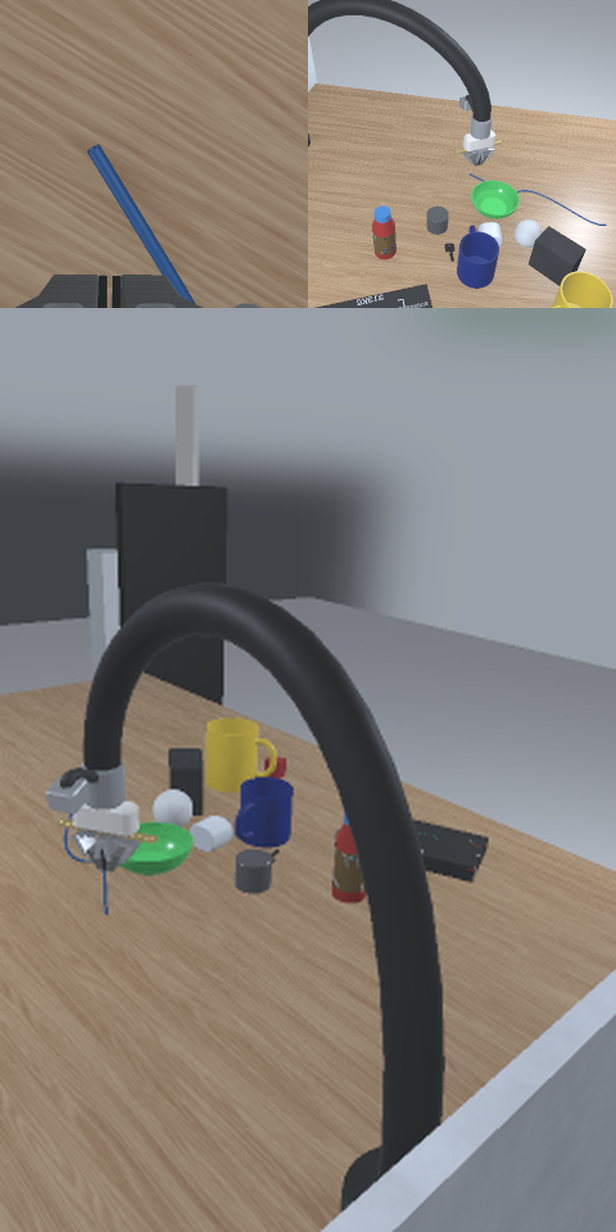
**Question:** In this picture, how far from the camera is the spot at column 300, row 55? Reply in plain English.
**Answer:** Looks like 16.3 centimetres.

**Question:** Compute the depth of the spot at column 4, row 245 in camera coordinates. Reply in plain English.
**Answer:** It's 17.5 centimetres away.

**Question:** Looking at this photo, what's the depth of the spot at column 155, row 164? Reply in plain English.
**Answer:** 17.0 centimetres.

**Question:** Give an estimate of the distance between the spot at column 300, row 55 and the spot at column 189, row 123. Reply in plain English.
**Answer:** ~3.4 centimetres

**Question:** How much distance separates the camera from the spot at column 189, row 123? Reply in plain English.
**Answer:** Looks like 16.7 centimetres.

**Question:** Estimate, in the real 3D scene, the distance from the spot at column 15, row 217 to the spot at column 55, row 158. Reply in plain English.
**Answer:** Looks like 2.0 centimetres.

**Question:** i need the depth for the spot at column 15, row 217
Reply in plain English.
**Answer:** Roughly 17.3 centimetres from the viewpoint.

